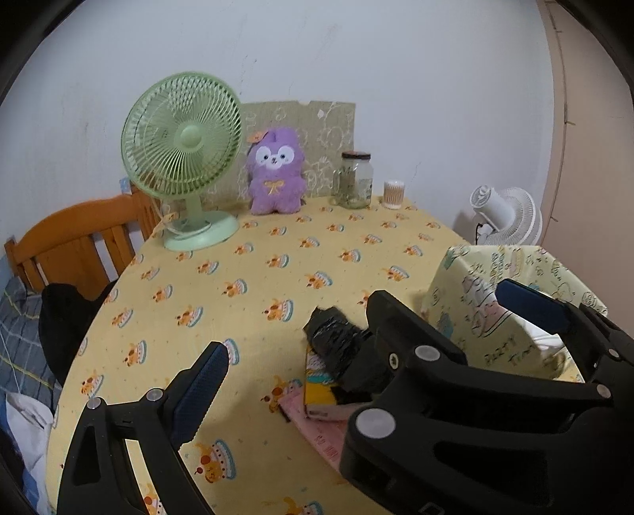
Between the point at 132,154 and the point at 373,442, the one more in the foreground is the point at 373,442.
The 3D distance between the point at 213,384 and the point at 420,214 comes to 0.61 metres.
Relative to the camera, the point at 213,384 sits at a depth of 0.09 metres.
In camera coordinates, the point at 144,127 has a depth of 0.24 metres.
